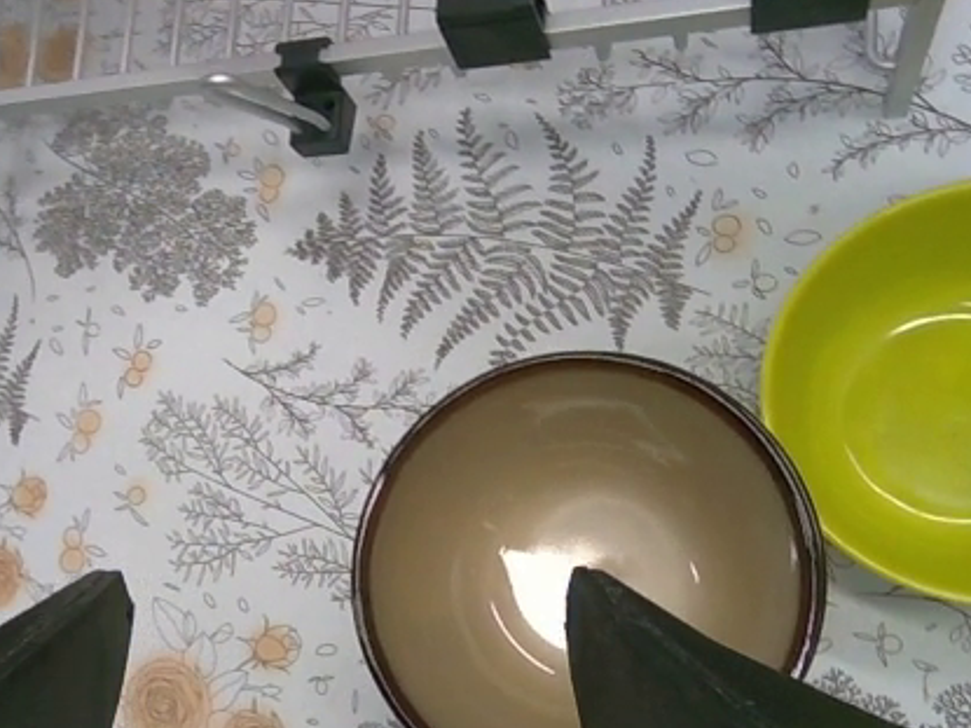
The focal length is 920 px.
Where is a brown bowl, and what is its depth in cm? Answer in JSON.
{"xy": [621, 466], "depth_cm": 25.7}
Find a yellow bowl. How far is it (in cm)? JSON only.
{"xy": [932, 361], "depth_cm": 27.4}
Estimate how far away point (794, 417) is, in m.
0.267
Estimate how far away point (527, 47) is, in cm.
27.8
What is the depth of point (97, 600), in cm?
13.0
